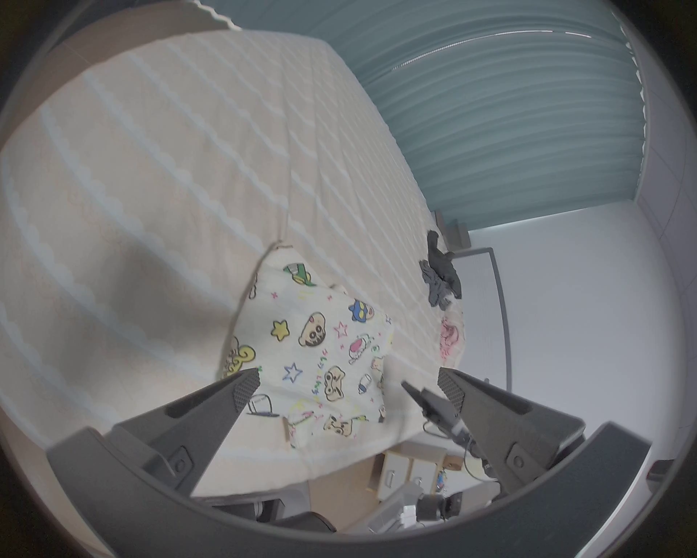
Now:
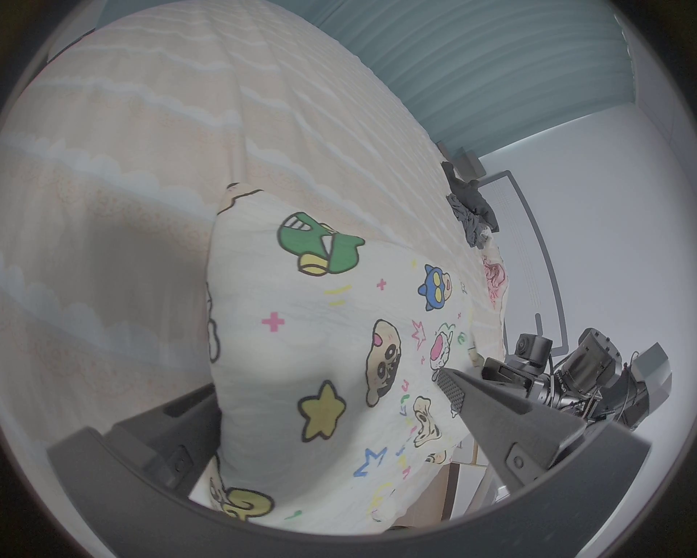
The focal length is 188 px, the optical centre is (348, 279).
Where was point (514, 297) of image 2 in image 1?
[468, 360]
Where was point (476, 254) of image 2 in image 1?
[436, 313]
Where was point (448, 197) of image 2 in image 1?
[420, 262]
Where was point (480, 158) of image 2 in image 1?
[470, 232]
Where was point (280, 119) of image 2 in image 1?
[307, 200]
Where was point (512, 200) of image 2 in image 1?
[487, 275]
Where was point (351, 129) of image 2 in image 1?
[350, 206]
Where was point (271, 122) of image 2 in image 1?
[302, 202]
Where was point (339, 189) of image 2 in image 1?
[327, 250]
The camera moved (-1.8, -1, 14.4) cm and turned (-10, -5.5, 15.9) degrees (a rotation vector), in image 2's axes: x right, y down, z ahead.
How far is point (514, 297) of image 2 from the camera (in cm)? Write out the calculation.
Same point in image 1: (468, 360)
Lens distortion: too large to triangulate
Depth by eye ≈ 102.8 cm
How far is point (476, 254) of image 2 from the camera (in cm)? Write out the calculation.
Same point in image 1: (436, 313)
Lens distortion: too large to triangulate
Depth by eye ≈ 77.5 cm
